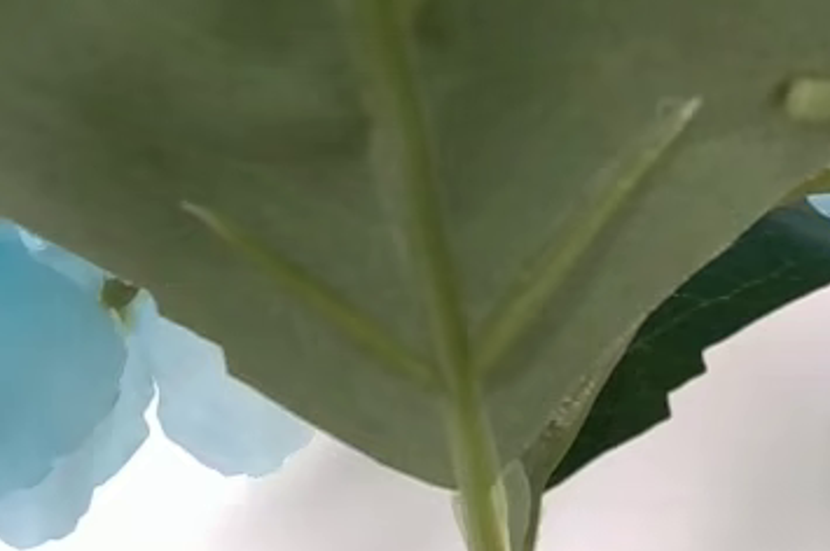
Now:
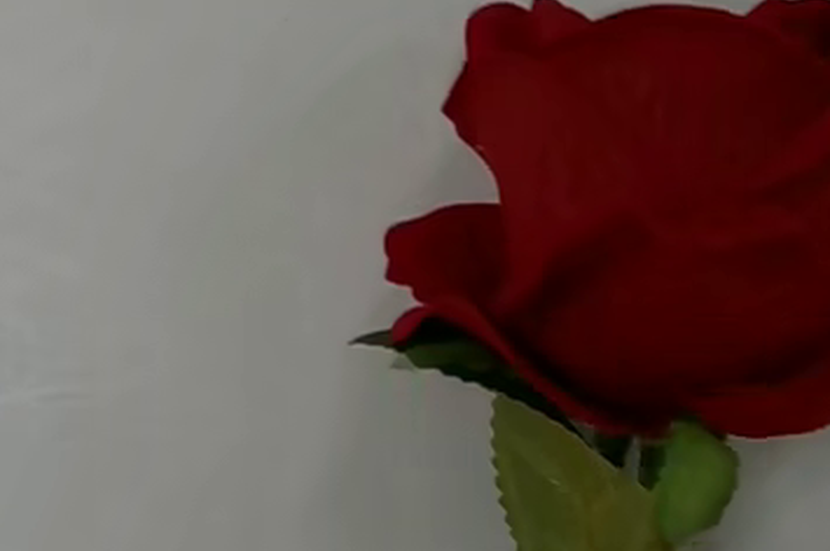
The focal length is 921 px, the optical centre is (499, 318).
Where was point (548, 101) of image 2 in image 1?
out of view
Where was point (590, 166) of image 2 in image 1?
out of view
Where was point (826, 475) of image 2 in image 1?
out of view
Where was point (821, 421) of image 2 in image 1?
out of view
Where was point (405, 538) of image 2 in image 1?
out of view
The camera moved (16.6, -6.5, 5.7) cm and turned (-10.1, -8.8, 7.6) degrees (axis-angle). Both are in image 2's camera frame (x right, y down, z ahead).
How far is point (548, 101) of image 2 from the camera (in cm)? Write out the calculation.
In image 1: out of view, so can't triangulate
Depth by eye ≈ 12.3 cm
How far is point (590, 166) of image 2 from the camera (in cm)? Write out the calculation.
In image 1: out of view, so can't triangulate
Depth by eye ≈ 11.8 cm
